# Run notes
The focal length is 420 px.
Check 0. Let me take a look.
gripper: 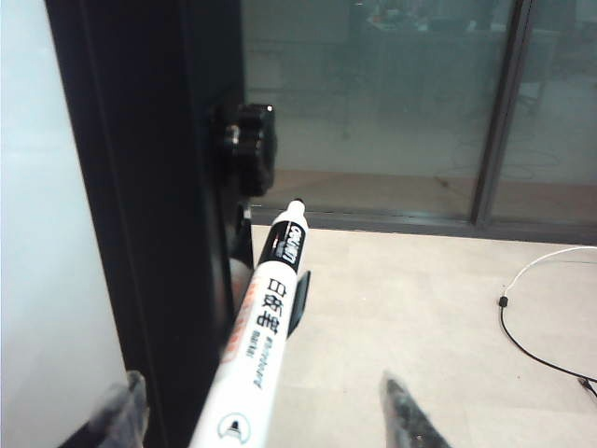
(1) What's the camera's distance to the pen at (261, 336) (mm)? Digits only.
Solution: 105
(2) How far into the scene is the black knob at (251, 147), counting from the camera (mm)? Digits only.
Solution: 90
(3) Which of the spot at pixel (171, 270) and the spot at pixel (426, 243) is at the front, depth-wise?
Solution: spot at pixel (171, 270)
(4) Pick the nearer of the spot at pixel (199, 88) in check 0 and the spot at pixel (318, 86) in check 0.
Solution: spot at pixel (199, 88) in check 0
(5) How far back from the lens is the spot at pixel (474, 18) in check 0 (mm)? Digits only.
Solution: 1286
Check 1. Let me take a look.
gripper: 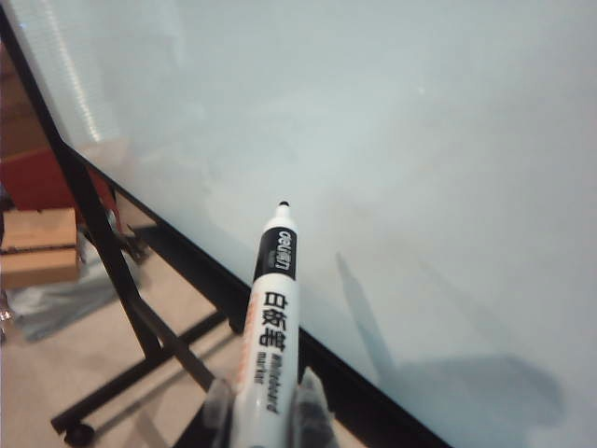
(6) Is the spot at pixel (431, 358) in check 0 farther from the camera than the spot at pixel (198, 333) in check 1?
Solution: Nope.
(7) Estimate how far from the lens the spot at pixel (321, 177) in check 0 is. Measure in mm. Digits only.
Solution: 1572
